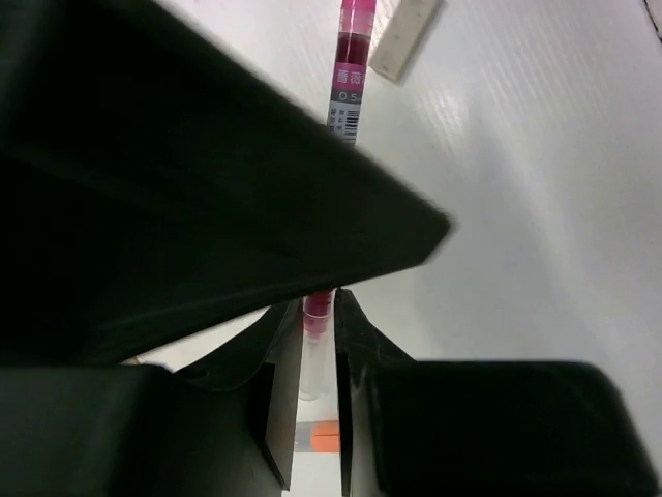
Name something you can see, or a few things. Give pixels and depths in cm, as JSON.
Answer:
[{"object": "red pen", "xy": [347, 84], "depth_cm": 11.9}]

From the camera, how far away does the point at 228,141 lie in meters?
0.064

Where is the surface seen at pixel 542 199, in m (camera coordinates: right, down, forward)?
(0.125, -0.030, 0.242)

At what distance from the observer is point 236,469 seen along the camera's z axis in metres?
0.063

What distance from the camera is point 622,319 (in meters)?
0.239

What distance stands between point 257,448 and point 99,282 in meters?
0.039

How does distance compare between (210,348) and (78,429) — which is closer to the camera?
(78,429)

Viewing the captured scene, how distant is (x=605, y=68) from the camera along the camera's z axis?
0.219 m

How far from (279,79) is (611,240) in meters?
0.238

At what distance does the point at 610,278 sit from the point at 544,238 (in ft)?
0.141

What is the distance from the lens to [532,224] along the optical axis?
0.811 feet

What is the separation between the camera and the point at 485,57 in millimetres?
239

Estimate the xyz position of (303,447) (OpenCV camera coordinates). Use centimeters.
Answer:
(-2.7, 16.9, 34.4)

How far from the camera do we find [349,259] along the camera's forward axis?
8.3 cm

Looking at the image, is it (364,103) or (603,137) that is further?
(364,103)

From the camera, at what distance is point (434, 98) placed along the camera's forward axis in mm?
254

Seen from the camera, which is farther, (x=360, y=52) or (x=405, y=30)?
(x=405, y=30)

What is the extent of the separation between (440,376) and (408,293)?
25.6cm
